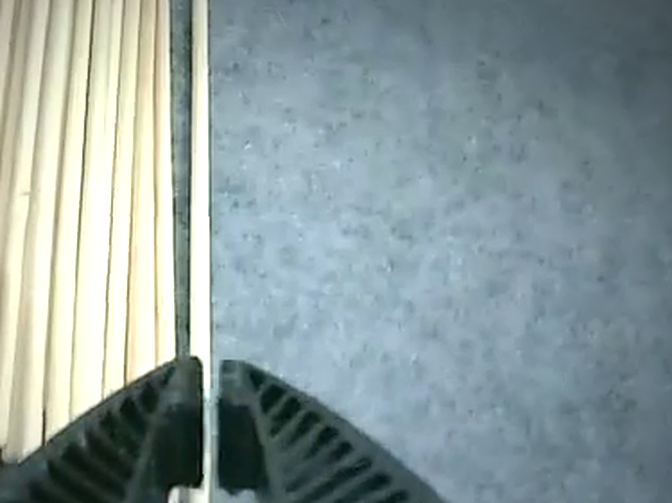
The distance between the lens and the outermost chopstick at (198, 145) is 259 mm.
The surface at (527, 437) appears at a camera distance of 278 mm.
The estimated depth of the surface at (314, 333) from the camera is 258 mm.
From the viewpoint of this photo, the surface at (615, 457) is 289 mm away.
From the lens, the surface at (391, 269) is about 279 mm away.
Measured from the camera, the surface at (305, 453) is 103 mm away.
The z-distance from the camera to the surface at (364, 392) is 258 mm.
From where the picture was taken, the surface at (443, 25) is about 334 mm away.
